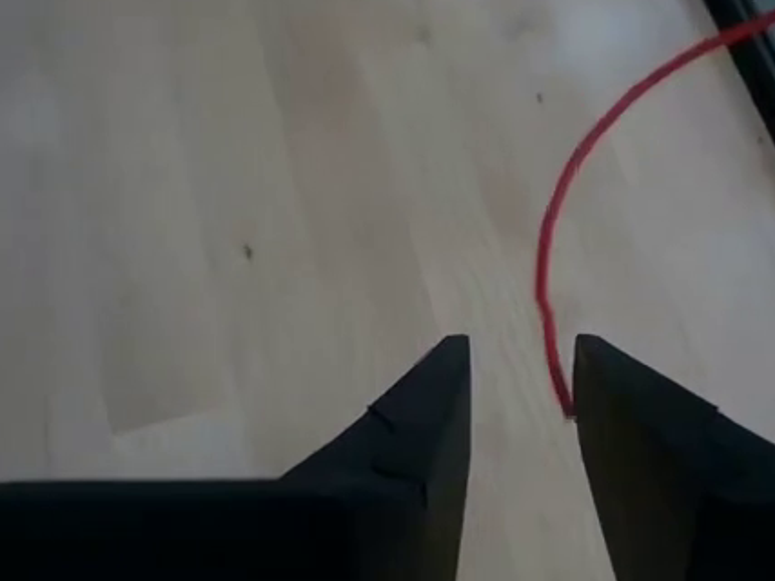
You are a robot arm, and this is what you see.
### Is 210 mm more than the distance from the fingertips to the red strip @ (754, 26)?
No.

